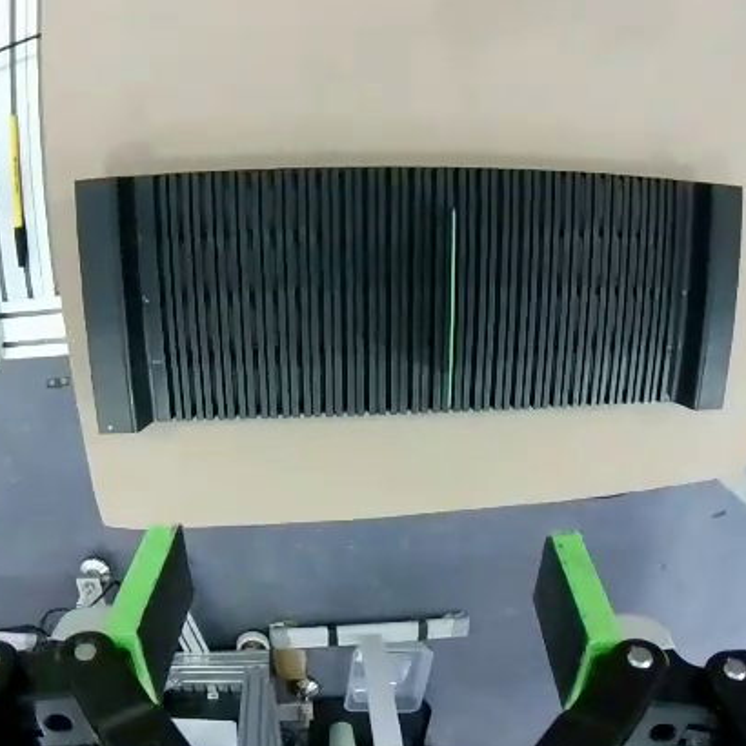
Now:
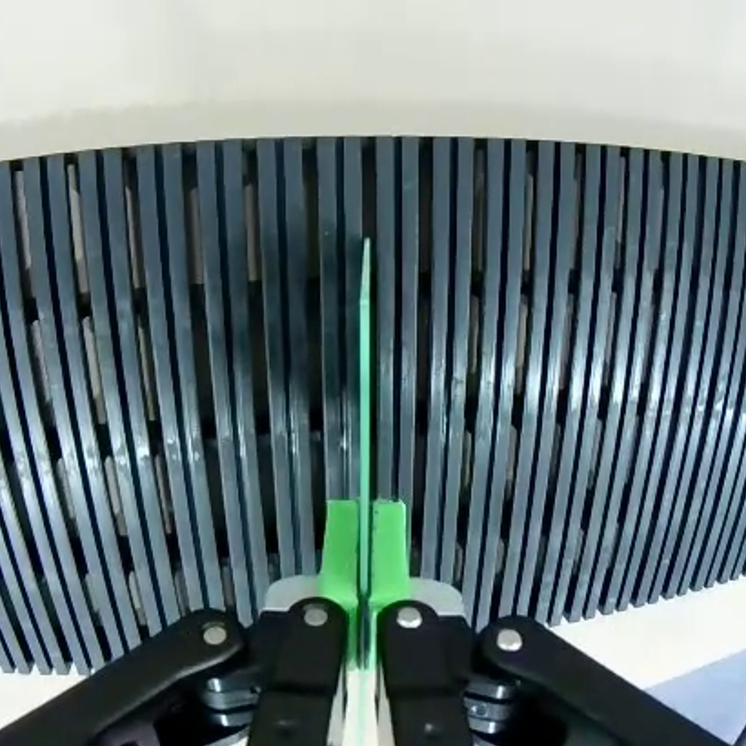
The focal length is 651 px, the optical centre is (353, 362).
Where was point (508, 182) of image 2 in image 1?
[511, 188]
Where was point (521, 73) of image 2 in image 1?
[519, 142]
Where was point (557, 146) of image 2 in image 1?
[532, 173]
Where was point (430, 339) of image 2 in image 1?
[480, 255]
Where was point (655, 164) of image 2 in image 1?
[578, 180]
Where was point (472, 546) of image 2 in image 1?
[500, 353]
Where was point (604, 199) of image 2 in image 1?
[554, 195]
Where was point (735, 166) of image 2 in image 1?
[621, 180]
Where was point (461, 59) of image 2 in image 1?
[493, 137]
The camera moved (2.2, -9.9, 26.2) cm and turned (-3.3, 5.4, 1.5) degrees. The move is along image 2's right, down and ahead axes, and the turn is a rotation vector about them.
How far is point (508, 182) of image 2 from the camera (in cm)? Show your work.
In image 1: (511, 188)
Lens distortion: too large to triangulate
Depth by eye ≈ 17.8 cm
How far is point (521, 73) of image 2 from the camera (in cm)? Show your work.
In image 1: (519, 142)
Lens distortion: too large to triangulate
Depth by eye ≈ 18.8 cm
